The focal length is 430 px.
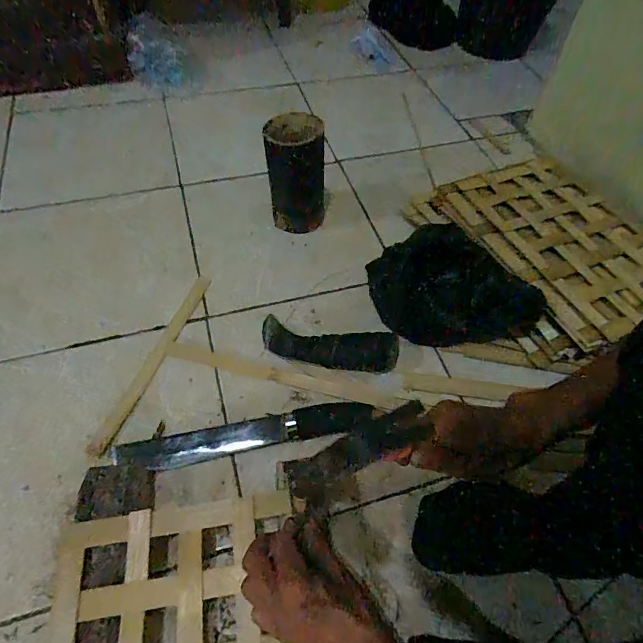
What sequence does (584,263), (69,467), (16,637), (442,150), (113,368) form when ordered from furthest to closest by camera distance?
(442,150) > (584,263) > (113,368) > (69,467) > (16,637)

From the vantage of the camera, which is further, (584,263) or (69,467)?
(584,263)

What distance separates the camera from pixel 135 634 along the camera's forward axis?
0.36m

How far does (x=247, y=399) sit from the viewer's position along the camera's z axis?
53.9 centimetres

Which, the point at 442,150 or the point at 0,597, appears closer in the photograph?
the point at 0,597

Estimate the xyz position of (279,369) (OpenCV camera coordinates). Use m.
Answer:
(-0.055, 0.063, 0.560)

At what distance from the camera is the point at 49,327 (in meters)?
0.59

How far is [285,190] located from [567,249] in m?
0.44

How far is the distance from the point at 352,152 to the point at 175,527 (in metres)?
0.77

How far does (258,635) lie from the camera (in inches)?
14.42

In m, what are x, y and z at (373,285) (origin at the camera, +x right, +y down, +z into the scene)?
(0.079, -0.055, 0.647)

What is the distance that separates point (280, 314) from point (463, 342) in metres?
0.26

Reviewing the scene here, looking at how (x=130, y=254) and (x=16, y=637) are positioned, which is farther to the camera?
(x=130, y=254)

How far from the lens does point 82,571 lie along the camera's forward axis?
1.248 feet

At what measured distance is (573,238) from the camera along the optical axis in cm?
66.1

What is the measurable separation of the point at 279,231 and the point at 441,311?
292mm

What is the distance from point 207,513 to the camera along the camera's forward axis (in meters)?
0.42

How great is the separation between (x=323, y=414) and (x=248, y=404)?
0.319ft

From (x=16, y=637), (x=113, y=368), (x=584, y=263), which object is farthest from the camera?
(x=584, y=263)

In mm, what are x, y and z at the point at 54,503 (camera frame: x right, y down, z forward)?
(-287, 195, 459)

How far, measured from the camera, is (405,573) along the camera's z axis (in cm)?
44.1

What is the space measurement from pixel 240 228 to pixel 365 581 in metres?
0.52

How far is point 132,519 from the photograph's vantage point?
409mm
